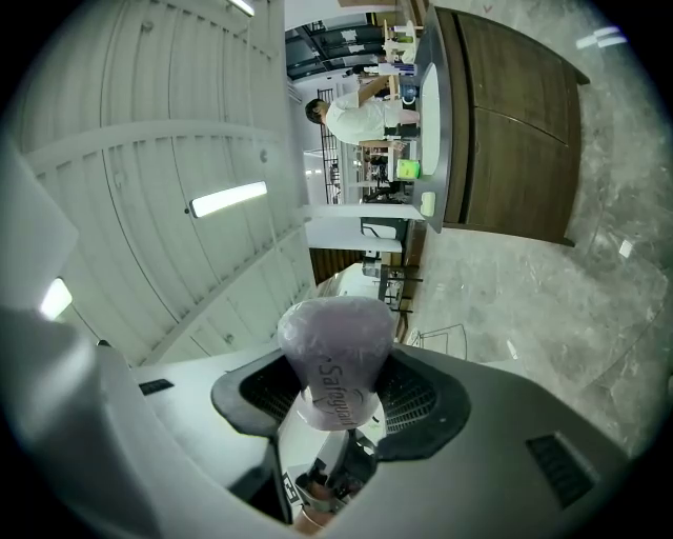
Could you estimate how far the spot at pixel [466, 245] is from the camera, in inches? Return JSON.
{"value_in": 54.0}
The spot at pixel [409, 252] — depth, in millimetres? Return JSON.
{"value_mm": 3095}
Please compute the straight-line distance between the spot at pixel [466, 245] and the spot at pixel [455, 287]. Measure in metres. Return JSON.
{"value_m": 0.490}
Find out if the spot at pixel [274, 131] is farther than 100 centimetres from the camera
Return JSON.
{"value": true}
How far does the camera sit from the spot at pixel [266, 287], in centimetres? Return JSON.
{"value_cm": 279.0}
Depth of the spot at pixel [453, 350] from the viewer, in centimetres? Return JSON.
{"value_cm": 138.4}
